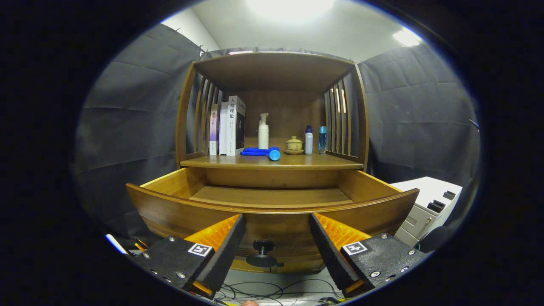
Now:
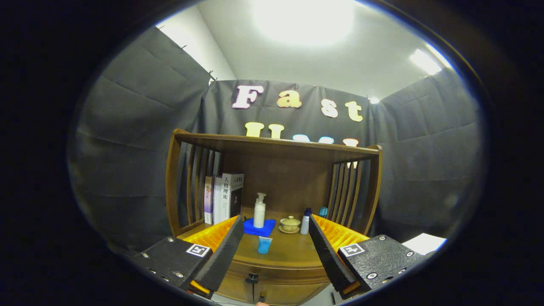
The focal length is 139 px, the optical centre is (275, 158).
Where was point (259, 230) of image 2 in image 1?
[264, 151]
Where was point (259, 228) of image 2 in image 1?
[264, 149]
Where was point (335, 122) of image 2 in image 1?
hidden
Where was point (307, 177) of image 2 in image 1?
[302, 105]
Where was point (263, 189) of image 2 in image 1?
[264, 118]
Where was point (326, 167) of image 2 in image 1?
[317, 95]
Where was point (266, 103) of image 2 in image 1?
hidden
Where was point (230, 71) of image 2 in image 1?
[216, 46]
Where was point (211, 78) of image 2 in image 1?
[202, 51]
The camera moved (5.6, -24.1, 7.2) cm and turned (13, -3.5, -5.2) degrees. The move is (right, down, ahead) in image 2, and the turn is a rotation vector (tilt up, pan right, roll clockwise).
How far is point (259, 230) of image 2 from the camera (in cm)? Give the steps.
In image 1: (264, 151)
Lens distortion: too large to triangulate
Depth by eye: about 47.5 cm
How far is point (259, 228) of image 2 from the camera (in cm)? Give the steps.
In image 1: (264, 149)
Lens distortion: too large to triangulate
Depth by eye: about 49.6 cm
